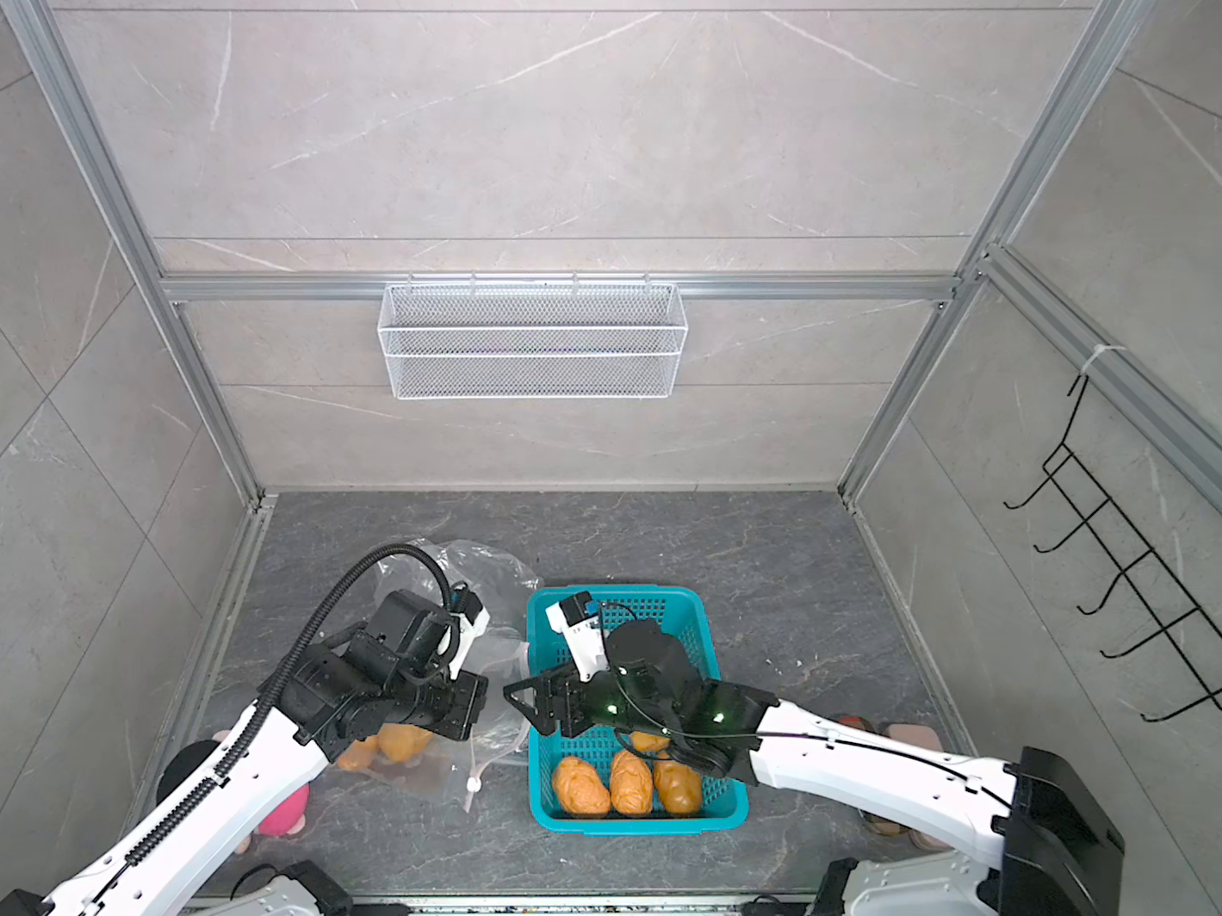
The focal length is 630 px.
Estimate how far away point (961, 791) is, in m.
0.451
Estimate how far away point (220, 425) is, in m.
1.111
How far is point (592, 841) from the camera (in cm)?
82.8
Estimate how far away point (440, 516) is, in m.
1.198
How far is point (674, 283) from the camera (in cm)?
92.0
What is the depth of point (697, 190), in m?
0.847
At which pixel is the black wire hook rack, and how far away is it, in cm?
(1073, 479), 78.8 cm
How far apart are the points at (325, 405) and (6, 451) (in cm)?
50.3
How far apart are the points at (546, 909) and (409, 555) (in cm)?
50.6
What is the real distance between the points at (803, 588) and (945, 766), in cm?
65.6
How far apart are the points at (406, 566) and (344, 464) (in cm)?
31.4
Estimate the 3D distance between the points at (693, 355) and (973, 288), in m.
0.405
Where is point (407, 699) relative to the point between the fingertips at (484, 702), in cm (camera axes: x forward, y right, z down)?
-15.5, -6.1, -4.1
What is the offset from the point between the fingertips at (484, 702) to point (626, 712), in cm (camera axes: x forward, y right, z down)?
-9.1, 15.0, -1.2
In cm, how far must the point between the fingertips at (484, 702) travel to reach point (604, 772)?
21.5
